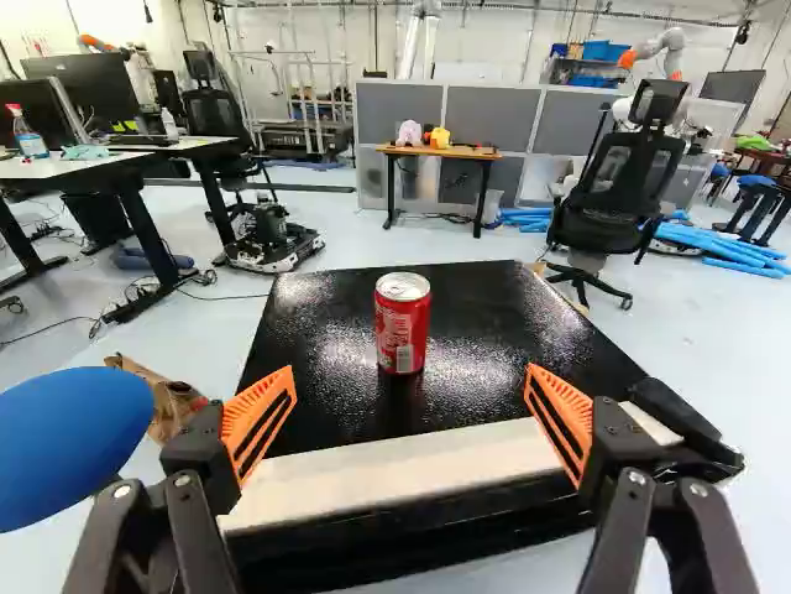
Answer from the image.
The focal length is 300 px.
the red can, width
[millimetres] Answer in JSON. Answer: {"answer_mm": 56}
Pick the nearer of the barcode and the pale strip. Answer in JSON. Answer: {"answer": "pale strip"}
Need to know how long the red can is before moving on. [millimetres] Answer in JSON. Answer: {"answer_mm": 113}
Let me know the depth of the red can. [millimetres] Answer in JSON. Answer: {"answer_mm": 299}
